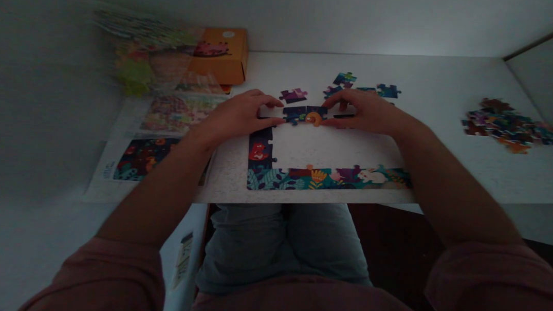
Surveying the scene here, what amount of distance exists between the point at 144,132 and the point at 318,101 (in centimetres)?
36.4

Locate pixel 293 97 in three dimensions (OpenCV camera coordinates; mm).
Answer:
(36, -165, 327)

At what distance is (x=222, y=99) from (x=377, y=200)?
383mm

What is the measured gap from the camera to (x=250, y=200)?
10.98 inches

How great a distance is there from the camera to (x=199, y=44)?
0.274m

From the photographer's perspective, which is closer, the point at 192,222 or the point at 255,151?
the point at 255,151

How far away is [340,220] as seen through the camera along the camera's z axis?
1.389ft

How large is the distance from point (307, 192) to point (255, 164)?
0.112 m

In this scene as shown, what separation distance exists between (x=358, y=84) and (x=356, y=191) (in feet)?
0.996

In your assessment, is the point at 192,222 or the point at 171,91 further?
the point at 192,222

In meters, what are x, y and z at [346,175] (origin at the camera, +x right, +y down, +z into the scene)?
(0.127, 0.046, 0.295)

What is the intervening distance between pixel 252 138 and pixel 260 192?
131 mm

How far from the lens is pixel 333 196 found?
290mm

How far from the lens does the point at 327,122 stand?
30.3cm

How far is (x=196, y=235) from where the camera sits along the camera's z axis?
2.460 ft

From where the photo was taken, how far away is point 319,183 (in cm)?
28.9

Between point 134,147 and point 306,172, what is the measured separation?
0.320 m

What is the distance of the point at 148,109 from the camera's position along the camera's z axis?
307 millimetres

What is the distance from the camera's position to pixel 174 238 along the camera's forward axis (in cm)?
58.7

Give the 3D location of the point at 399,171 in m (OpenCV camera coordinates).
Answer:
(0.226, 0.039, 0.301)
